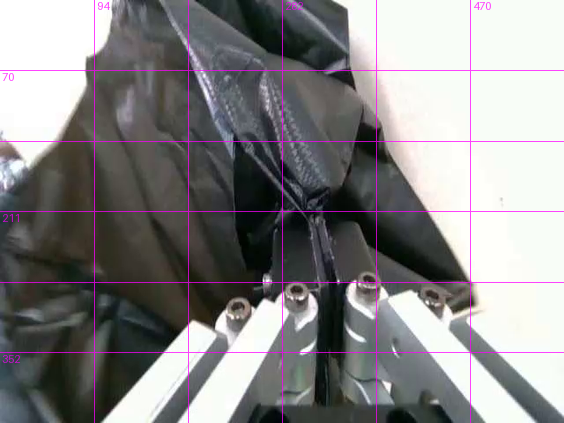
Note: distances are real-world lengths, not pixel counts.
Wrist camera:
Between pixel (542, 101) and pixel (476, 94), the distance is 6 cm.
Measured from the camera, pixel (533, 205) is 33 cm away.
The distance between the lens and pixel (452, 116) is 32 cm.
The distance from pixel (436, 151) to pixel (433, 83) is 6 cm.
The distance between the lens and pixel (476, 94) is 30 cm.
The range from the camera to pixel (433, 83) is 31 cm.
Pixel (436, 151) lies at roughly 34 cm from the camera.
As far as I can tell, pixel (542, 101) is 29 cm from the camera.
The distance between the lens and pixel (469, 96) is 31 cm.
